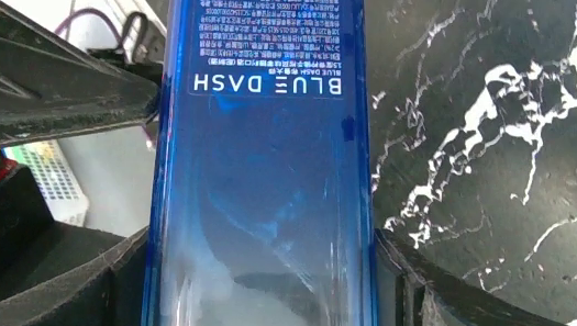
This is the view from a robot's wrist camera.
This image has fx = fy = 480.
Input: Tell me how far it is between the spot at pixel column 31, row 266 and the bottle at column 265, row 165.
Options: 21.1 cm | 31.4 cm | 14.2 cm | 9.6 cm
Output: 14.2 cm
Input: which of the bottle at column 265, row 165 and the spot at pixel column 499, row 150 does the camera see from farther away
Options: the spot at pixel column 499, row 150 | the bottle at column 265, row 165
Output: the spot at pixel column 499, row 150
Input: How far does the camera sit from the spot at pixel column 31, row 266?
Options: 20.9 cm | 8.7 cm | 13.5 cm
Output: 20.9 cm
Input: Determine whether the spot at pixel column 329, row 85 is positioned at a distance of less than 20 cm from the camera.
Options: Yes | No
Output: Yes
